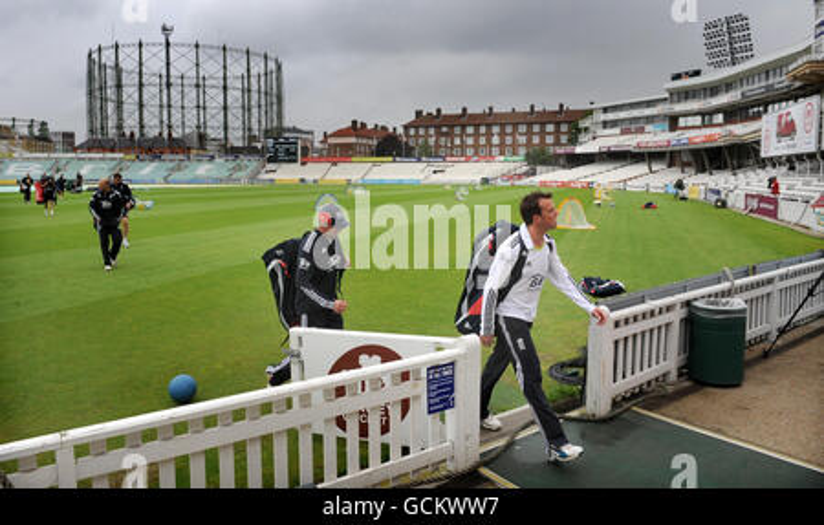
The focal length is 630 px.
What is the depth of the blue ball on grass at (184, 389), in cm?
598.4
